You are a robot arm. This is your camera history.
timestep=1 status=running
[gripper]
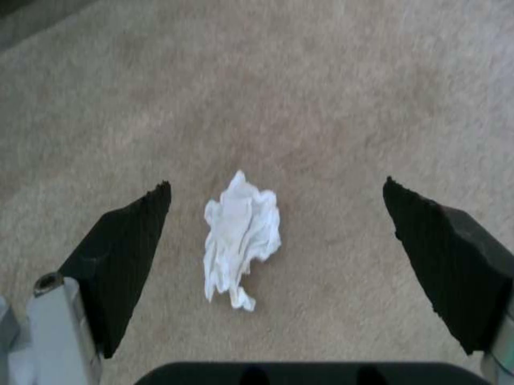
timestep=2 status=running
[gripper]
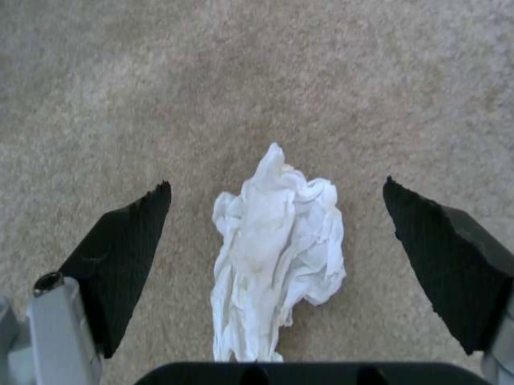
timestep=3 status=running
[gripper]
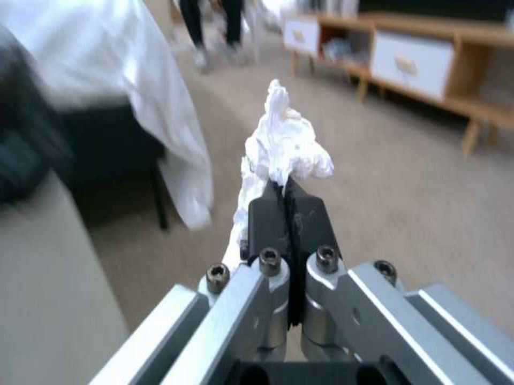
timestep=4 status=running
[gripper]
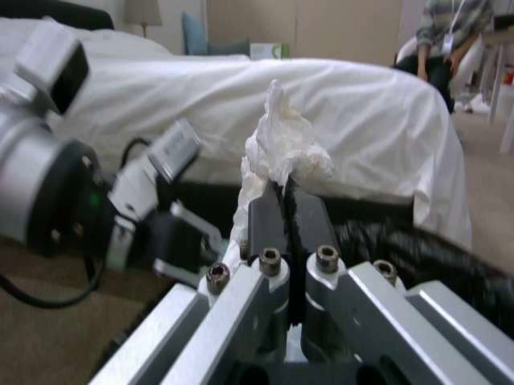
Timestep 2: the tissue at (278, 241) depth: 6.6 inches
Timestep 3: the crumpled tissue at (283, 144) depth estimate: 5.1 inches
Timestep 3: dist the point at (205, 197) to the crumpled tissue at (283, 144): 30.9 inches
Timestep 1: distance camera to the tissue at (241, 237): 11.3 inches
